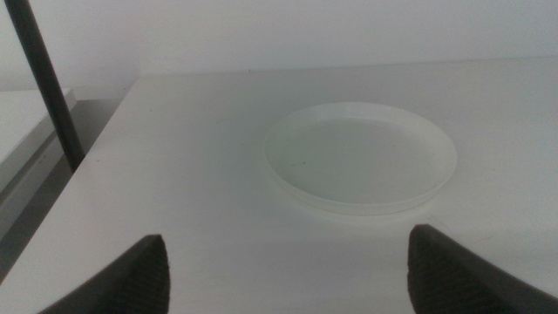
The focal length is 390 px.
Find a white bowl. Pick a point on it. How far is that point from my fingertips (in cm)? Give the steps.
Where the fingertips would meet: at (295, 253), depth ≈ 11.9 cm
White bowl: at (359, 157), depth ≈ 40.7 cm
Ahead = object depth − fingertip depth = 40.7 − 11.9 = 28.8 cm
Right of the fingertips ≈ 7.5 cm
Down from the fingertips ≈ -3.0 cm
Distance = √(ahead² + right² + down²) = √(28.8² + 7.5² + (-3.0)²) = 29.9 cm
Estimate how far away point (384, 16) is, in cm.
58.6
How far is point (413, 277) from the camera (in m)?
0.115
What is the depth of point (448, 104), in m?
0.505
